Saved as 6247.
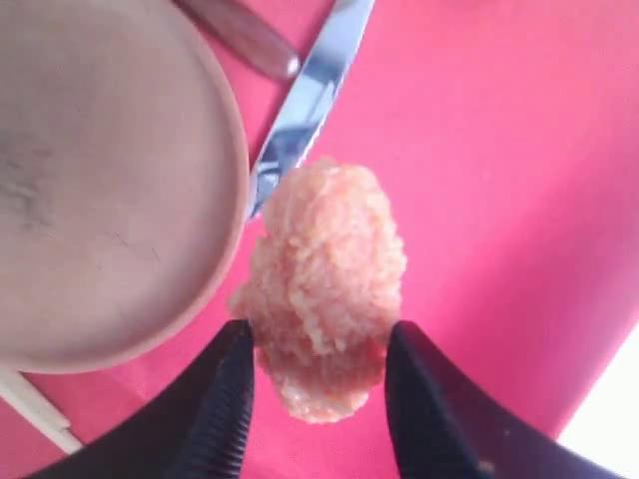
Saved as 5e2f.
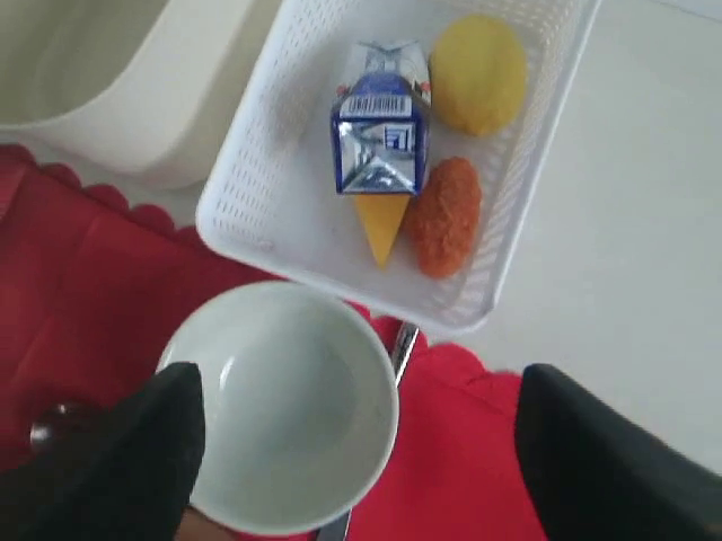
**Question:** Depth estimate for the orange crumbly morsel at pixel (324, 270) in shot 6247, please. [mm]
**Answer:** 103 mm

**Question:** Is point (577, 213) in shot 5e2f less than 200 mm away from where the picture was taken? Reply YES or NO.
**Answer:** NO

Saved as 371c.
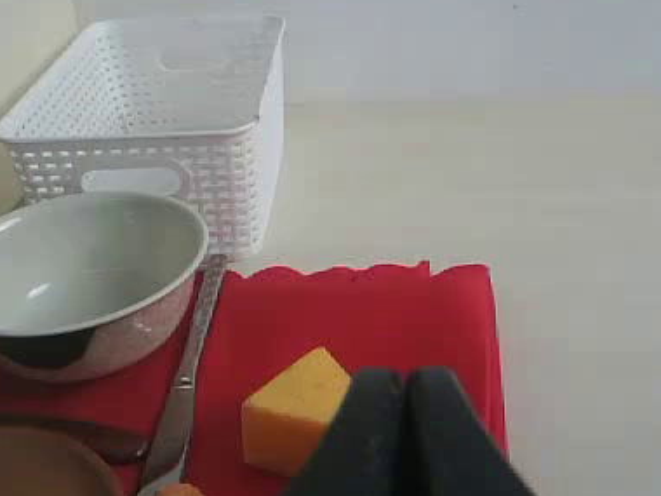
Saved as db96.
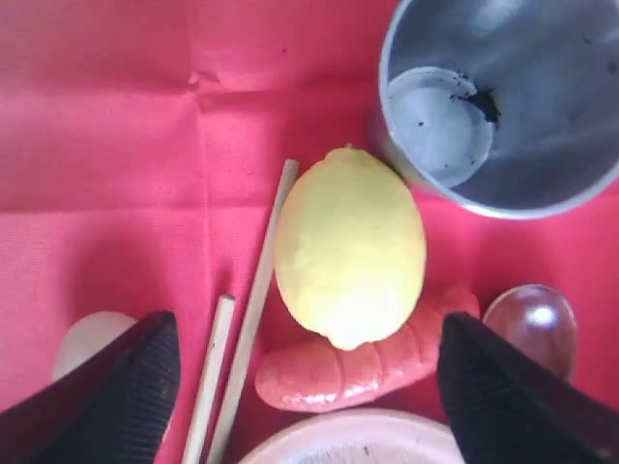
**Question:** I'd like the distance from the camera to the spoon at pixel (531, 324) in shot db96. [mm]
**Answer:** 207 mm

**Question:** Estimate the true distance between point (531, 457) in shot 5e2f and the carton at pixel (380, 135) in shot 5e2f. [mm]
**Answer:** 187 mm

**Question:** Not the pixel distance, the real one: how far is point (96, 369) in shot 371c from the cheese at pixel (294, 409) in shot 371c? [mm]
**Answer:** 109 mm

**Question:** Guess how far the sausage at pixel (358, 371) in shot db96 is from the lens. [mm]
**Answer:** 181 mm

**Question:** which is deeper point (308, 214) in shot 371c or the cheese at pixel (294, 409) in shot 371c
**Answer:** Point (308, 214) in shot 371c

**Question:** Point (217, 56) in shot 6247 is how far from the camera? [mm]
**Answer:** 180 mm

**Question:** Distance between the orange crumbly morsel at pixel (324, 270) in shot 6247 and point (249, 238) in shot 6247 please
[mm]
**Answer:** 94 mm

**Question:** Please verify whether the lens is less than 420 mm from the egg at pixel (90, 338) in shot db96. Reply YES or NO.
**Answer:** YES

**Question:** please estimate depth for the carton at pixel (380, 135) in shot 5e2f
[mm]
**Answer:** 270 mm

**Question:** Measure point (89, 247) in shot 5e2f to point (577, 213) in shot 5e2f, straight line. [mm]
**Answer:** 303 mm

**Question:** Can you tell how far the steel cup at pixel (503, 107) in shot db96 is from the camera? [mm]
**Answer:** 201 mm

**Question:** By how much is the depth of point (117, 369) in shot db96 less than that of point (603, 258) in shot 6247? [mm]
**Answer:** 107 mm

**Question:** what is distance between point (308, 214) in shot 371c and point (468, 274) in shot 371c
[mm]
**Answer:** 132 mm

